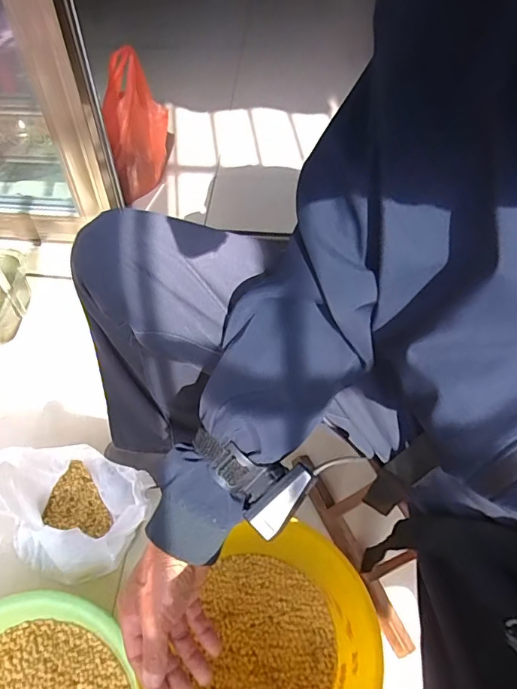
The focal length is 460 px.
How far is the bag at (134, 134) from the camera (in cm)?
120.0
